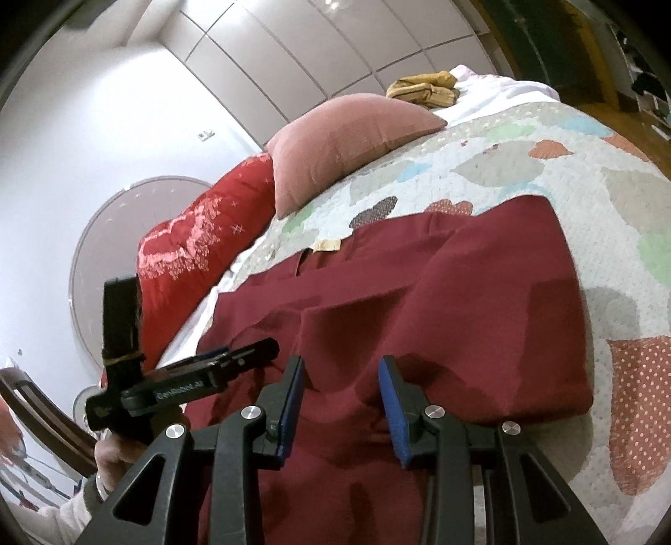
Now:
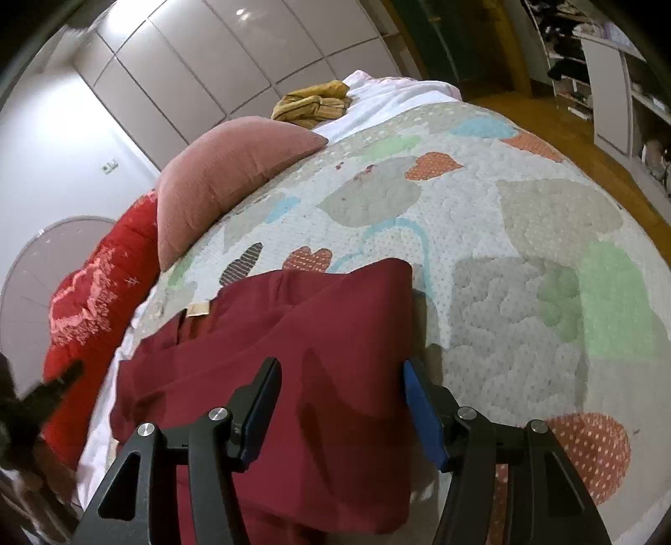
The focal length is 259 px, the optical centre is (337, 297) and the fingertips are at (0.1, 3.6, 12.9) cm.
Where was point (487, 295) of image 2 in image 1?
[603, 241]
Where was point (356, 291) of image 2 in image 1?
[522, 217]
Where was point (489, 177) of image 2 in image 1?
[595, 164]
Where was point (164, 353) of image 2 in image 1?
[279, 284]
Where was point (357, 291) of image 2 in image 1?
[523, 217]
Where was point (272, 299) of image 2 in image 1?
[421, 233]
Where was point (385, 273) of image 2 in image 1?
[543, 204]
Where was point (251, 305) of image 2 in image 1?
[396, 237]
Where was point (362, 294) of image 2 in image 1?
[529, 219]
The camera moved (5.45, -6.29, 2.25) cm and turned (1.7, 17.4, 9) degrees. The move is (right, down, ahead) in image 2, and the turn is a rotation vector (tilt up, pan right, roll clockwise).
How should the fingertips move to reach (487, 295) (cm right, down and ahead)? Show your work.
In image 1: (603, 241)
Lens distortion: too large to triangulate
Estimated depth ≈ 14.1 cm
Right of the camera ≈ 9.3 cm
Down from the camera ≈ -0.1 cm
Offset = (right, down, depth) - fingertips = (9.3, -0.1, 14.1) - (0.1, 3.6, 12.9) = (9.2, -3.7, 1.2) cm
Is that point where the fingertips would close? no
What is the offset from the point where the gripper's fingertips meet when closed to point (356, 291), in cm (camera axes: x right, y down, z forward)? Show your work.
In image 1: (522, 217)
Lens distortion: too large to triangulate
Estimated depth ≈ 13.9 cm
Right of the camera = (x - centre x) * depth / focal length = (356 - 337) * 13.9 / 259 = 1.0 cm
Down from the camera = (y - centre y) * depth / focal length = (291 - 297) * 13.9 / 259 = -0.3 cm
Offset = (right, down, depth) - fingertips = (1.0, -0.3, 13.9) - (0.1, 3.6, 12.9) = (0.9, -3.9, 1.0) cm
Is that point where the fingertips would close? no
